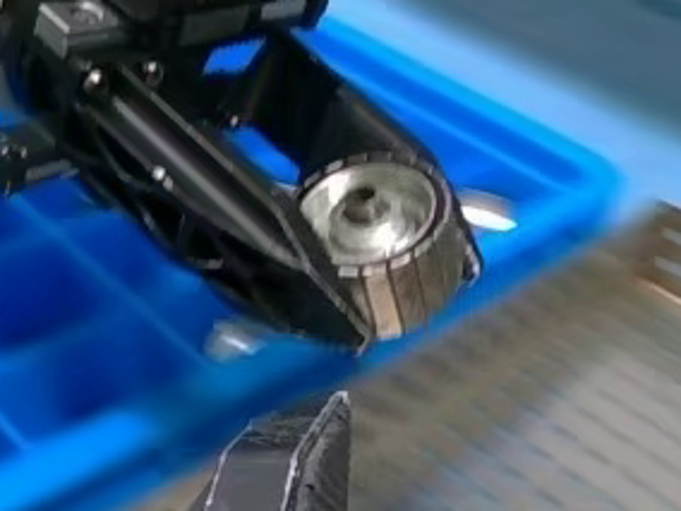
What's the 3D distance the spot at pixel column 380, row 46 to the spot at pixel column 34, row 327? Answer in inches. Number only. 8.7
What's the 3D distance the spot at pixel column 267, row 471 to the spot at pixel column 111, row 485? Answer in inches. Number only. 6.2
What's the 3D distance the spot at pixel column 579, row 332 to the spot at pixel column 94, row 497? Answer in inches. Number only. 8.5
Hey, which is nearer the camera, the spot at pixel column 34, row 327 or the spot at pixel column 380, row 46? spot at pixel column 34, row 327
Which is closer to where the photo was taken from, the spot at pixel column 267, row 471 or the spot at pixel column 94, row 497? spot at pixel column 267, row 471
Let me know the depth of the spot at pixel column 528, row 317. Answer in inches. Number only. 14.7
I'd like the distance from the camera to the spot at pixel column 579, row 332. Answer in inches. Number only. 14.6
